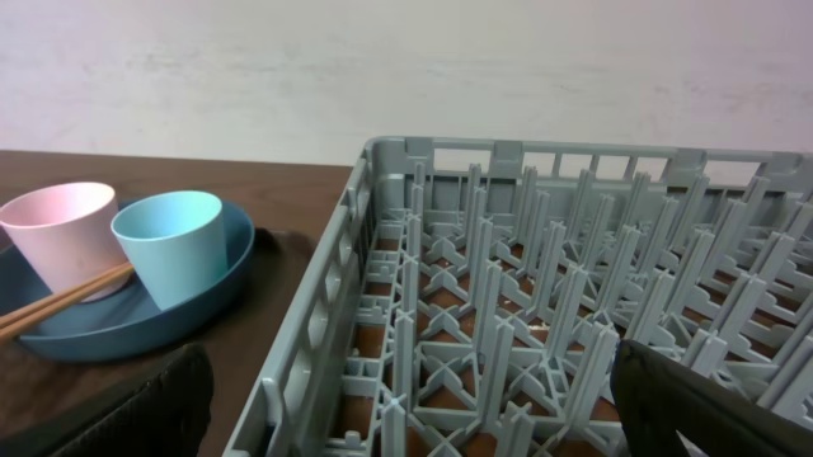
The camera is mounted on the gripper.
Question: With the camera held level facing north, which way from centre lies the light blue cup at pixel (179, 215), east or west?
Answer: West.

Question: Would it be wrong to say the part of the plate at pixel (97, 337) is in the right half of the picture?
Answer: Yes.

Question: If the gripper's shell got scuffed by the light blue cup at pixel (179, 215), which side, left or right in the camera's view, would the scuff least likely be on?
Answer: Right.

